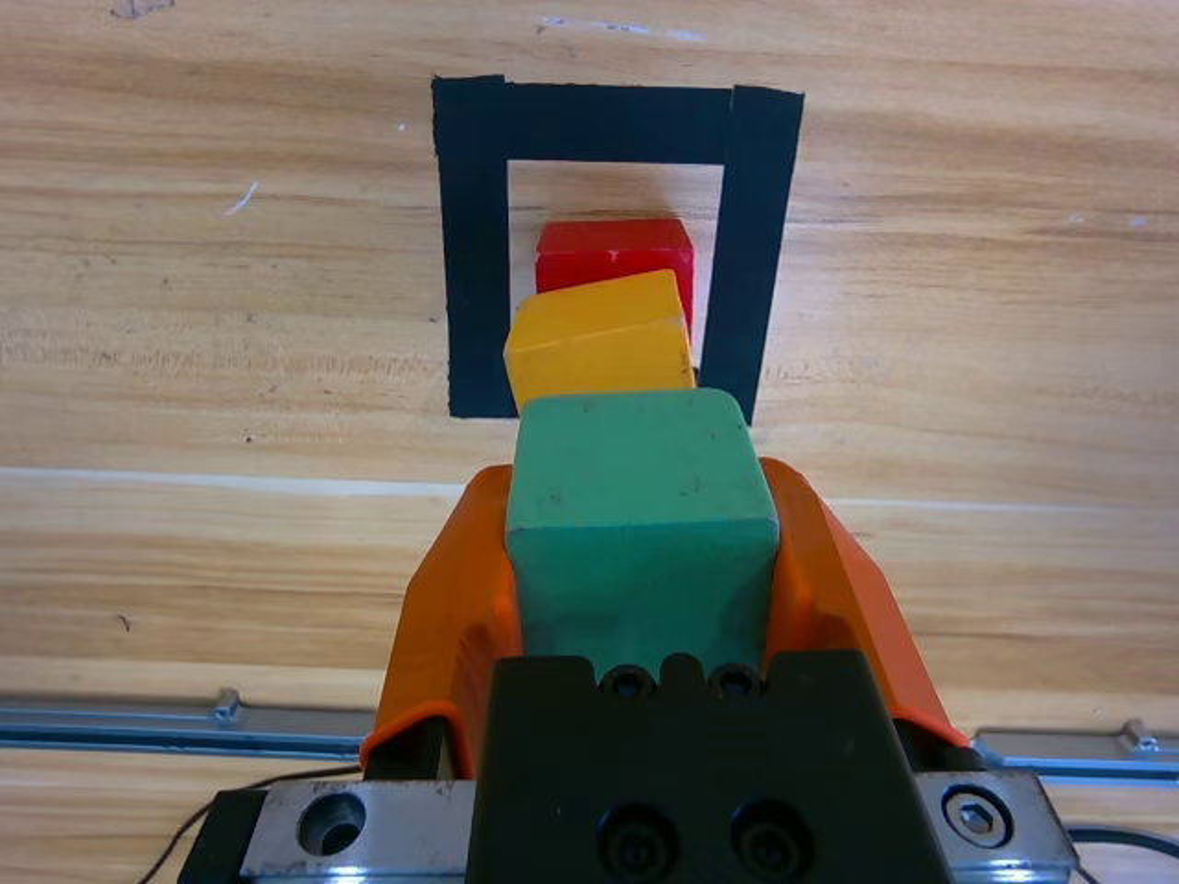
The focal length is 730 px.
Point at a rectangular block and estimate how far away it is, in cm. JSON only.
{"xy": [640, 505], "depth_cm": 11.1}
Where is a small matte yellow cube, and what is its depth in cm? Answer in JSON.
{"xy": [612, 336], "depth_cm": 14.9}
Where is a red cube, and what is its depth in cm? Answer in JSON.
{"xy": [579, 253], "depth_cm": 17.9}
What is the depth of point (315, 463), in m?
0.26
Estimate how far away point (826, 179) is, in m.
0.21
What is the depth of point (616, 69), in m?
0.20
